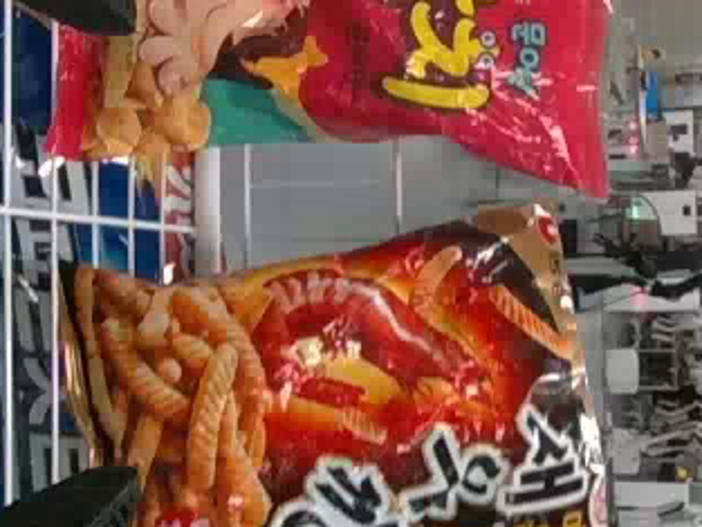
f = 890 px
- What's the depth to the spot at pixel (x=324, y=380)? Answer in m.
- 0.339 m
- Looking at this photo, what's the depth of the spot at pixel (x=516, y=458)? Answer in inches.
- 13.4 in
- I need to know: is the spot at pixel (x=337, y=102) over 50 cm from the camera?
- no
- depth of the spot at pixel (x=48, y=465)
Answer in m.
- 0.407 m
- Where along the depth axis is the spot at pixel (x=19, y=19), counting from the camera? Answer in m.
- 0.393 m
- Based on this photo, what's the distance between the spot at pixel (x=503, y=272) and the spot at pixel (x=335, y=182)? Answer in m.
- 0.101 m
